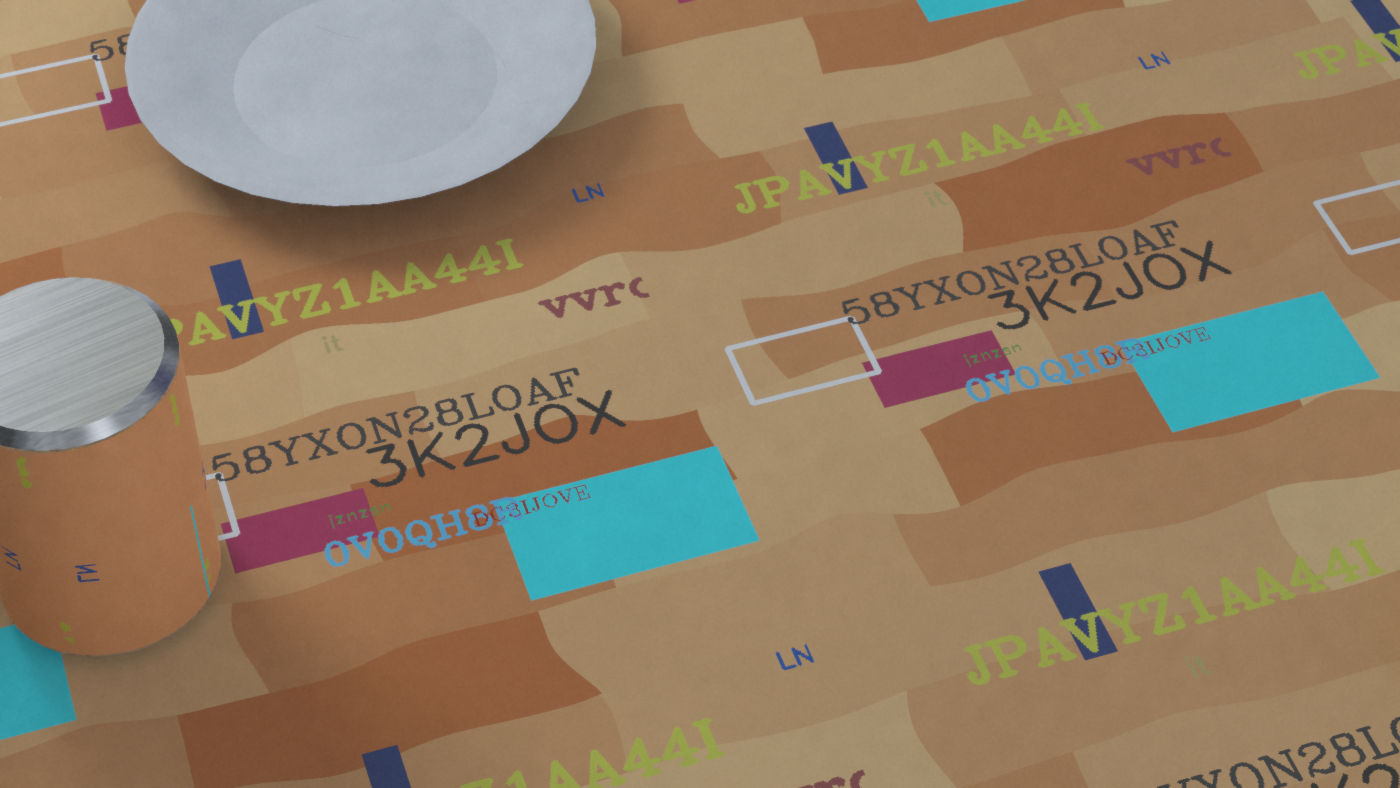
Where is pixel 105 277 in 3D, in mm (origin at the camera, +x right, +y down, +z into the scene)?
(-220, -43, 1100)

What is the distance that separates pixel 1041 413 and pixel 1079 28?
0.211m

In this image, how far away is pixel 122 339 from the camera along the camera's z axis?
926 mm

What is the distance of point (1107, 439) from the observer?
1.041 m

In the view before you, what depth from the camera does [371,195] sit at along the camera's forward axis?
110.0 cm

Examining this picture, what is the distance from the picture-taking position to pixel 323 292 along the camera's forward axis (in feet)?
3.588

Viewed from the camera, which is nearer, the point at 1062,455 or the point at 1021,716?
the point at 1021,716

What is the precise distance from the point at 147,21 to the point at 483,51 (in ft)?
0.433

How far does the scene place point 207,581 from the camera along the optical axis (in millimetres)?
985

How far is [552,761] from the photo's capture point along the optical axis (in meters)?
0.950

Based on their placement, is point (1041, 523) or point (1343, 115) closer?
point (1041, 523)

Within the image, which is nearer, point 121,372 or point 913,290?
point 121,372

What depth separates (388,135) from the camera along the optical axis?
3.758 ft

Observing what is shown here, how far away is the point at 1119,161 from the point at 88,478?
0.430 m

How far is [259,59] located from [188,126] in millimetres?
56

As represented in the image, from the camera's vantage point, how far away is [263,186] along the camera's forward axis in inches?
43.47

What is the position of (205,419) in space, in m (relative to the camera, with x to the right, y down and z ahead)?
(-0.175, 0.009, 1.051)
